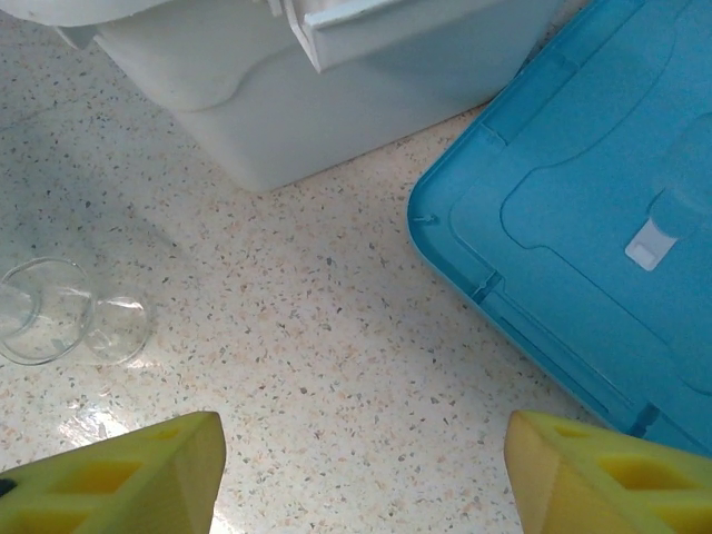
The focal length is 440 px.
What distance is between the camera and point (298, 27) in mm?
119

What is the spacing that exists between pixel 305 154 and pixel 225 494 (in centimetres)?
18.3

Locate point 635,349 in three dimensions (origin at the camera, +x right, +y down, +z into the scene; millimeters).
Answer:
(150, 42, 233)

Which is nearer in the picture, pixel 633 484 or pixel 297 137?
pixel 633 484

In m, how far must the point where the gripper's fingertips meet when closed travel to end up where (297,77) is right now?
0.134

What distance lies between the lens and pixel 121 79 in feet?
0.952

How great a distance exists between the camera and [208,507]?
85 mm

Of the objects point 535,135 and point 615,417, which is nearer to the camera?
point 615,417

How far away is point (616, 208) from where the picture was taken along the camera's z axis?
0.253 meters

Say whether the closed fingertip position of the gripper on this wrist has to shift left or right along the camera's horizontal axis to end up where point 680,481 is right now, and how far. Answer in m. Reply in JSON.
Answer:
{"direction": "right", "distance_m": 0.046}

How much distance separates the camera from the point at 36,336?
0.813 ft

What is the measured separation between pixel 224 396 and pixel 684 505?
0.715 ft

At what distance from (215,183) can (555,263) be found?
0.682 feet

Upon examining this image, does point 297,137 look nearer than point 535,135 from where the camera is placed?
Yes

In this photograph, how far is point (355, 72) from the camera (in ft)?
0.586

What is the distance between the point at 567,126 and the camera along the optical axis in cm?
26.7

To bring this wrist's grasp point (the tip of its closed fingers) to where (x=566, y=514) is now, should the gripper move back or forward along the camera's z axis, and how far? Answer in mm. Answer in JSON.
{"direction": "back", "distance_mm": 25}

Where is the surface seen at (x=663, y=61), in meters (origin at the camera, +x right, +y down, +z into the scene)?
(0.197, -0.135, 0.277)

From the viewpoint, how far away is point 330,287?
0.251m

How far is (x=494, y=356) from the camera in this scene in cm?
23.9

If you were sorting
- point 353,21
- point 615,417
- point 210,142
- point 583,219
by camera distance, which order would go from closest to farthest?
point 353,21 < point 210,142 < point 615,417 < point 583,219

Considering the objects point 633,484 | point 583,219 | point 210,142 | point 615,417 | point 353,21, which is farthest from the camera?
point 583,219

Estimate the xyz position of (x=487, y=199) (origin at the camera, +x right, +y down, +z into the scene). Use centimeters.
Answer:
(7.7, -4.2, 25.6)

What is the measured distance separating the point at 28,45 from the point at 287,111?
0.801 ft

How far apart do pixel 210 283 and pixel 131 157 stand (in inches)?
3.98

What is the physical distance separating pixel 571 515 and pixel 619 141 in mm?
263

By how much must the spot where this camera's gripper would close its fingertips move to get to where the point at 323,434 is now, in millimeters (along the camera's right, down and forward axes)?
(-20, 52, 138)
